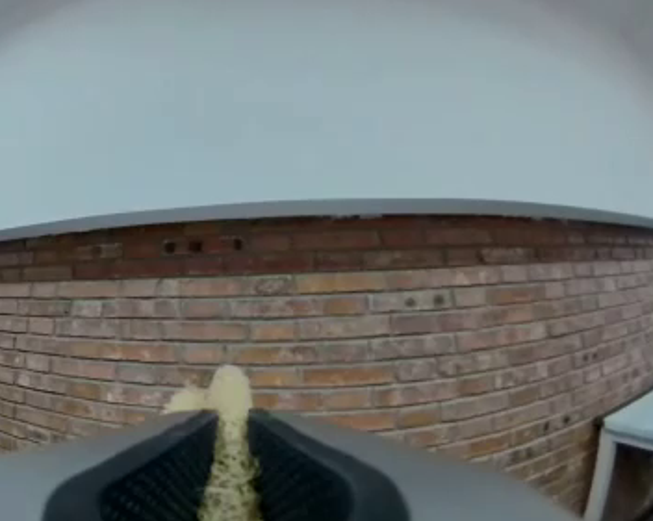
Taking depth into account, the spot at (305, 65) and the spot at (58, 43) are 107 cm apart.
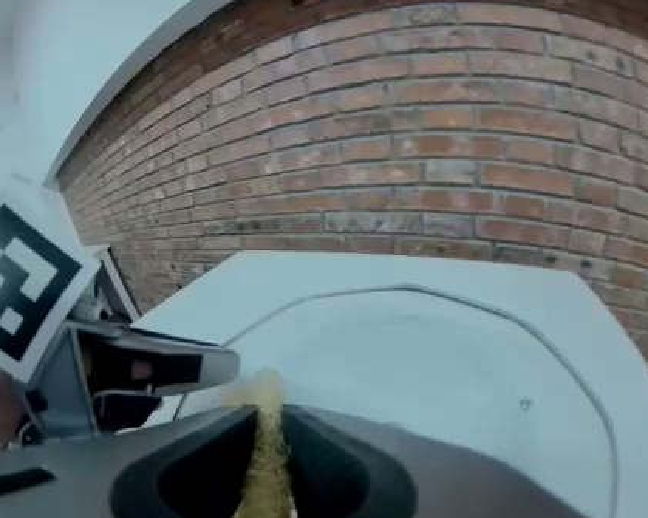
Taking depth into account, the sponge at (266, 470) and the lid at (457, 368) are 23 cm apart.
